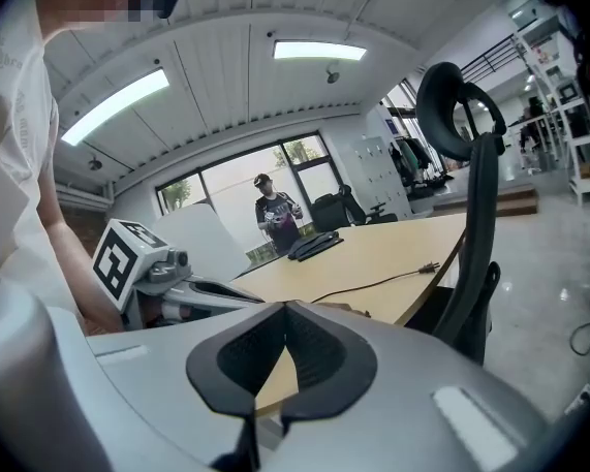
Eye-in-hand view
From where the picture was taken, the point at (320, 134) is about 299 centimetres away.
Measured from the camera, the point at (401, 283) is 34 centimetres away.
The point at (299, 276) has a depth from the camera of 68 centimetres.
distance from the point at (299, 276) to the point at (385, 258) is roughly 36 centimetres
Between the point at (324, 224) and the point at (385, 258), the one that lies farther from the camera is the point at (324, 224).
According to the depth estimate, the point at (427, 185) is 290 centimetres from the camera.
